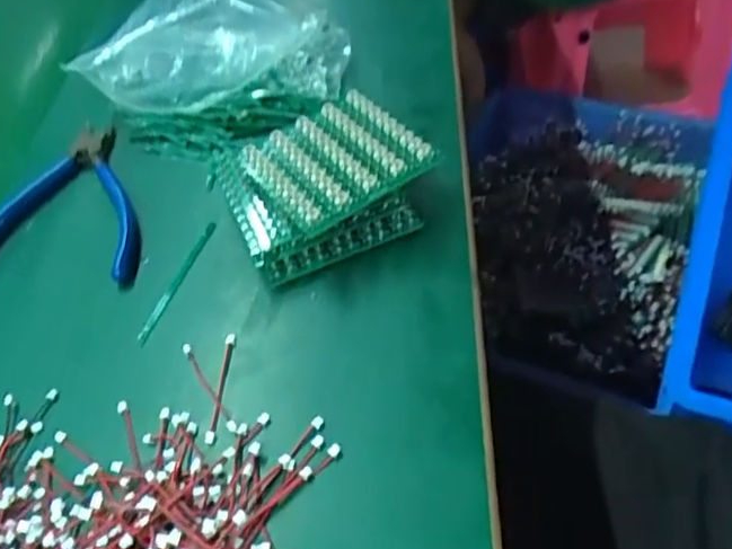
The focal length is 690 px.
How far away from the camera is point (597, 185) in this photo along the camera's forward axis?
93.4 centimetres

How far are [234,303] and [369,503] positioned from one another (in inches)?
5.07

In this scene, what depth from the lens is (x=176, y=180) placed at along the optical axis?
43.4 centimetres

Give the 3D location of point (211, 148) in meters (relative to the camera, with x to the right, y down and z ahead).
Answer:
(-0.100, -0.082, 0.442)

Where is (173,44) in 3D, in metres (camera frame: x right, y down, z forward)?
(-0.137, -0.163, 0.484)

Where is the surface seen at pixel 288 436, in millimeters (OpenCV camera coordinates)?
(-35, 74, 312)

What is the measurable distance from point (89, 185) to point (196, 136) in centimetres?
7.6

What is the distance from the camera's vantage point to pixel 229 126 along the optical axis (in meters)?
0.450

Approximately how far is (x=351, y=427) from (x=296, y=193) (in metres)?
0.124

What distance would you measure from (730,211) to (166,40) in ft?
2.029

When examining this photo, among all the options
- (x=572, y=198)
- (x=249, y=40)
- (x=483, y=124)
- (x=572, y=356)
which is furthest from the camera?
(x=483, y=124)

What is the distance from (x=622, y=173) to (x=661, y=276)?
0.516ft

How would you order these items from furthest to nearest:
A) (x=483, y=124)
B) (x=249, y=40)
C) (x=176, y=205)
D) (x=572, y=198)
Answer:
(x=483, y=124) → (x=572, y=198) → (x=249, y=40) → (x=176, y=205)

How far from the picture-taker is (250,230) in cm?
36.9

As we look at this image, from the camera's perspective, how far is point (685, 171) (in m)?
0.960

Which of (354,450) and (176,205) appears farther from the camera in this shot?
(176,205)

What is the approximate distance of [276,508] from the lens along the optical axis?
291 mm

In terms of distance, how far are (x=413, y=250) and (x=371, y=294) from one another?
38 mm

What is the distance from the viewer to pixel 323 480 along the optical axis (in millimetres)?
297

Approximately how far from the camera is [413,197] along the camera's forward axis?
14.91 inches

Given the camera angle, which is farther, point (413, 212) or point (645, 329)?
point (645, 329)

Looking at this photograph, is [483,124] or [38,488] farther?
[483,124]

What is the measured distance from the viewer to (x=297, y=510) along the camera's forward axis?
289 millimetres
